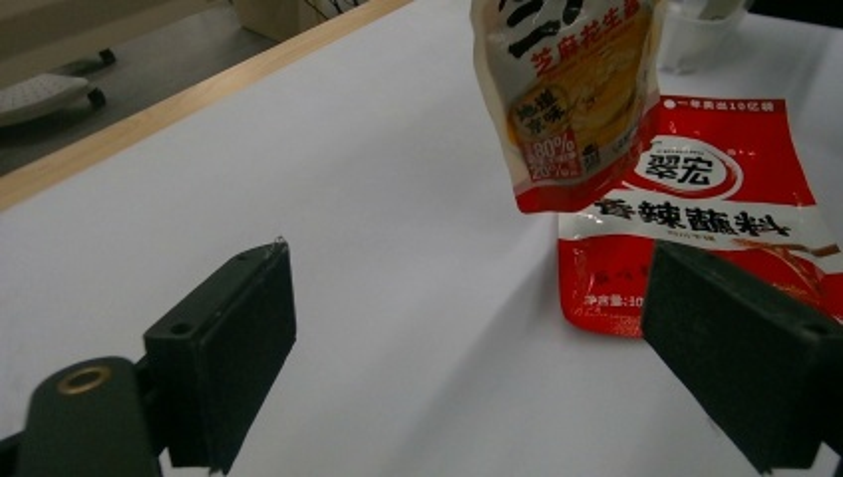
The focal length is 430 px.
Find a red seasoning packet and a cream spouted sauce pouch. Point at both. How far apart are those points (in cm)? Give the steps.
Red seasoning packet: pixel (712, 193), depth ~ 28.3 cm
Cream spouted sauce pouch: pixel (563, 50), depth ~ 15.4 cm
Offset across the image ~ 14.7 cm
Depth offset = 28.3 - 15.4 = 12.9 cm
Total distance = sqrt(offset across the image**2 + depth offset**2) = sqrt(14.7**2 + 12.9**2) = 19.6 cm
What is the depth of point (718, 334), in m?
0.075
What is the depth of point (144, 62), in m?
1.727
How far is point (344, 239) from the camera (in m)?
0.282
